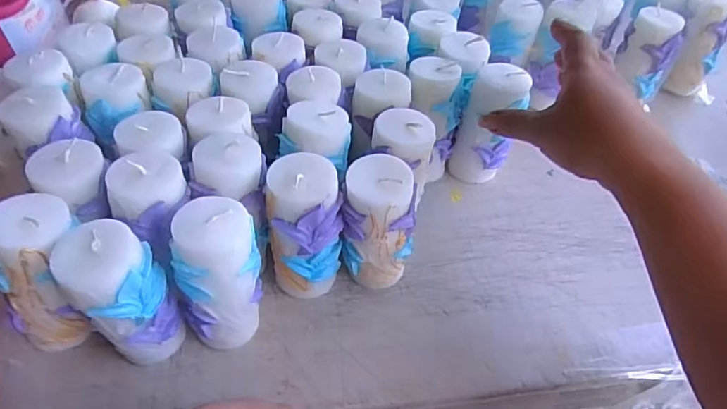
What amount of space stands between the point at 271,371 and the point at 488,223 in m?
0.231

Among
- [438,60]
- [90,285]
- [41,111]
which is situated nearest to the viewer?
[90,285]

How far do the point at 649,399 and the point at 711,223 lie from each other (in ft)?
0.674

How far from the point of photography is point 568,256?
1.514ft

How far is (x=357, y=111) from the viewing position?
446 millimetres

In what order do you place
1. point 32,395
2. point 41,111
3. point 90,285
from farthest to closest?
point 41,111 > point 32,395 > point 90,285

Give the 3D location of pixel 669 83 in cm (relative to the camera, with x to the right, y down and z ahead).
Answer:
(36.9, -14.6, 63.9)

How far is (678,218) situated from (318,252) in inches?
8.84

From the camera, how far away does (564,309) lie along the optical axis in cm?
42.5

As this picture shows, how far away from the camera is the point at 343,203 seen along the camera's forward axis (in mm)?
365

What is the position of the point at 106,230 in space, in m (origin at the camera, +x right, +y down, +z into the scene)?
(-0.150, 0.015, 0.308)

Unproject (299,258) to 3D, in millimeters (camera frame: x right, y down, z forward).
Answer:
(-46, 38, 378)

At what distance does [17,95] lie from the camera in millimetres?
389

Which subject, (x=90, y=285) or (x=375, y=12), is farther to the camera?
(x=375, y=12)

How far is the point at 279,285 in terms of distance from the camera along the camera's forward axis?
0.423m

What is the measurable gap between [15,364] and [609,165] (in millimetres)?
384

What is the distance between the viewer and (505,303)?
422 millimetres

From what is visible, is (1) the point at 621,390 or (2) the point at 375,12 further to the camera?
(2) the point at 375,12

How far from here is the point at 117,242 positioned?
305 mm

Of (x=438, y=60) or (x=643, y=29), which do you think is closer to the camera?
(x=438, y=60)

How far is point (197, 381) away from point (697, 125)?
599 mm

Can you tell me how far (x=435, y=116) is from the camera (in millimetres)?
469

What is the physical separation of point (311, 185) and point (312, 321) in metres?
0.117
